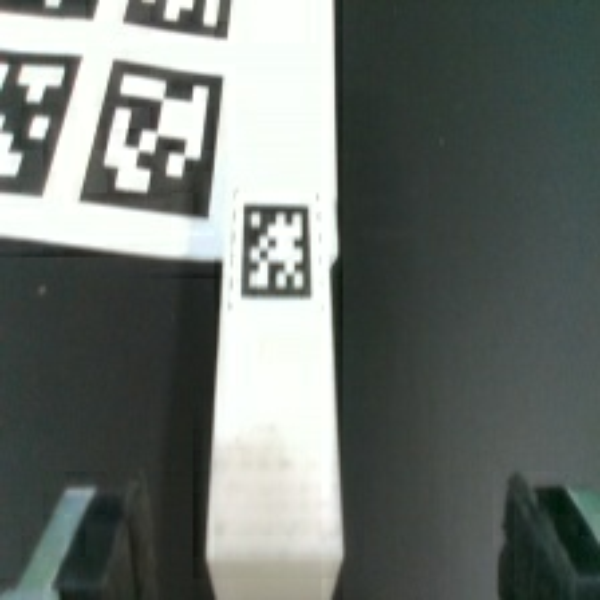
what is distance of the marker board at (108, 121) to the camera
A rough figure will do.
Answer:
About 18 cm
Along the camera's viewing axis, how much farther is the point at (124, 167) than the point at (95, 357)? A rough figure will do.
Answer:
About 3 cm
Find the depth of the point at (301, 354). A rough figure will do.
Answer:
About 11 cm
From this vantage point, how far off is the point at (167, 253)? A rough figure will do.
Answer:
About 16 cm
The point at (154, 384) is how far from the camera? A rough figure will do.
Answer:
About 14 cm
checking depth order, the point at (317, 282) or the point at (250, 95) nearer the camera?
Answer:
The point at (317, 282)
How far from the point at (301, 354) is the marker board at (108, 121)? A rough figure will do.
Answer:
About 11 cm
